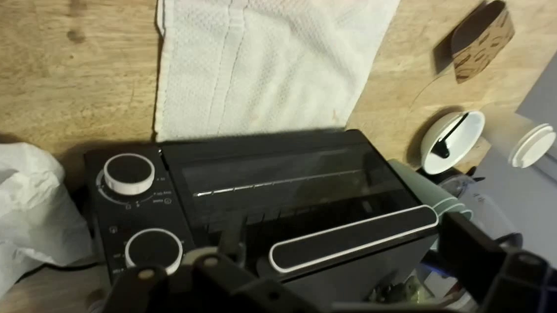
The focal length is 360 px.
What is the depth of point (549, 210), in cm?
115.0
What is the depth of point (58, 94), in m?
0.320
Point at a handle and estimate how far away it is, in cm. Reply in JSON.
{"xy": [355, 238], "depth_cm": 36.3}
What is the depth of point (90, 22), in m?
0.296
